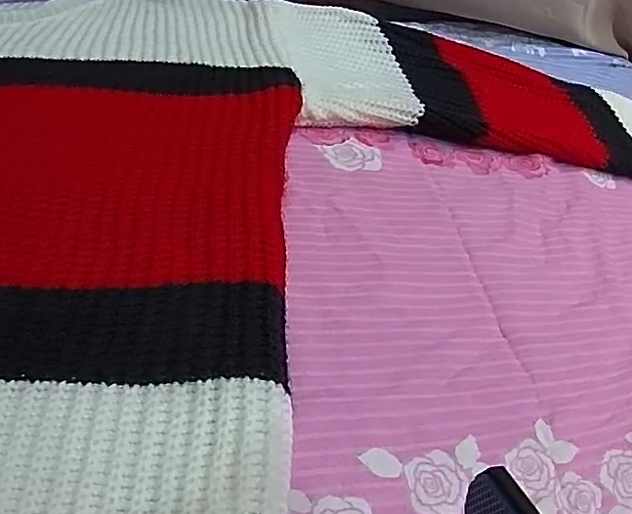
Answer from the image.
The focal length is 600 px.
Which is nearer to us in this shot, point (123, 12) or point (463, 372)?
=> point (463, 372)
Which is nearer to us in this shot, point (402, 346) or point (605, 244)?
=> point (402, 346)
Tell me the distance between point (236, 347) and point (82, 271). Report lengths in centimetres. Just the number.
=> 7
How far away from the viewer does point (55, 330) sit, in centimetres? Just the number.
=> 19
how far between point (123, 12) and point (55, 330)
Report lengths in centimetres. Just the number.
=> 30
